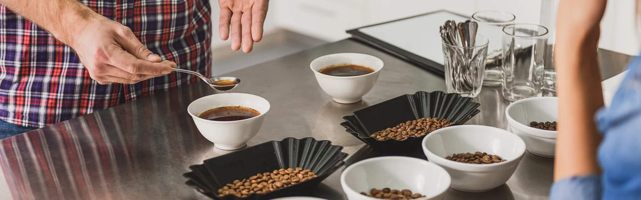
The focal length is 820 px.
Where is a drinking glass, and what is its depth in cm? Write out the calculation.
Location: (523, 60)
Edges: (519, 99), (527, 24)
Size in the image = sqrt((527 - 519)^2 + (99 - 24)^2) = 75 px
Real size: about 10.7 cm
Distance = focal length * real size / size in the image = 820 * 10.7 / 75 = 117.0 cm
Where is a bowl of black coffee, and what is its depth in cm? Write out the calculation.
Location: (229, 118)
Edges: (193, 120), (264, 116)
Size in the image = sqrt((264 - 193)^2 + (120 - 116)^2) = 71 px
Real size: about 8.9 cm
Distance = focal length * real size / size in the image = 820 * 8.9 / 71 = 102.8 cm
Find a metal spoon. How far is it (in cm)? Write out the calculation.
Location: (215, 80)
Edges: (171, 69), (237, 85)
Size in the image = sqrt((237 - 171)^2 + (85 - 69)^2) = 68 px
Real size: about 9.5 cm
Distance = focal length * real size / size in the image = 820 * 9.5 / 68 = 114.6 cm
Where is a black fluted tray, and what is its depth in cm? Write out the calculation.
Location: (404, 114)
Edges: (345, 131), (479, 104)
Size in the image = sqrt((479 - 345)^2 + (131 - 104)^2) = 137 px
Real size: about 17.7 cm
Distance = focal length * real size / size in the image = 820 * 17.7 / 137 = 105.9 cm
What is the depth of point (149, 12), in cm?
123.5
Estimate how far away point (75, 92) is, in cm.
121.5
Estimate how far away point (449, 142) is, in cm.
96.5
